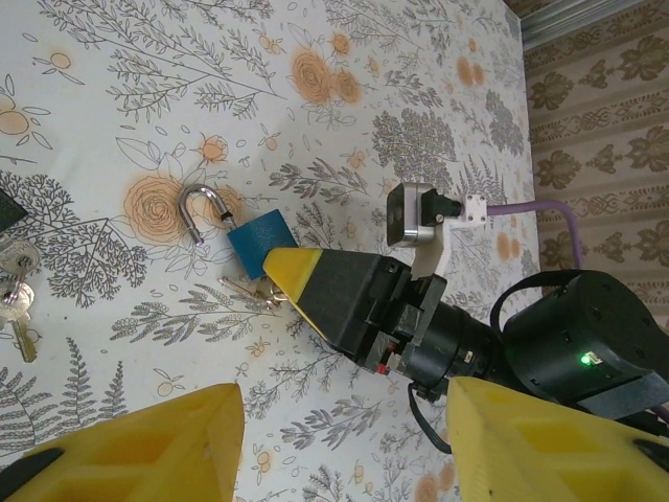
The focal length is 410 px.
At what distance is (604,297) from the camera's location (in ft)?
0.715

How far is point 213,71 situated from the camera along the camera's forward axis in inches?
10.68

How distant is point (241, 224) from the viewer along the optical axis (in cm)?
27.7

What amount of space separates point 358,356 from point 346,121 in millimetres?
214

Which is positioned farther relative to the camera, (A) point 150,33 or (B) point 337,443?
(B) point 337,443

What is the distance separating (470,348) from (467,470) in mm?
181

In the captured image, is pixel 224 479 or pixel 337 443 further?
pixel 337 443

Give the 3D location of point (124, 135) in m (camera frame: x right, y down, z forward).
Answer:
(-0.120, -0.066, 0.228)

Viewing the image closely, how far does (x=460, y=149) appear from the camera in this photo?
50.2cm

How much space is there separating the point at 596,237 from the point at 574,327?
21.10 inches

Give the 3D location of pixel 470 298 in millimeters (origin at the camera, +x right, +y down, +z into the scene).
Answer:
(160, 56, 489)

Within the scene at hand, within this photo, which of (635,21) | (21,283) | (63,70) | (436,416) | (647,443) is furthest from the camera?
(635,21)

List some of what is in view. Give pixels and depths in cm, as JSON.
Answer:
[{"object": "padlock", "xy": [256, 235], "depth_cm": 26.0}]

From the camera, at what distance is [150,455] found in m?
0.074

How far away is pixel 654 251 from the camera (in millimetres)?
595

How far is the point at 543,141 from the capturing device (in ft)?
2.348

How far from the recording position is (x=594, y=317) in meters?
0.205

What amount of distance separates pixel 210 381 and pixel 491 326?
0.607 ft
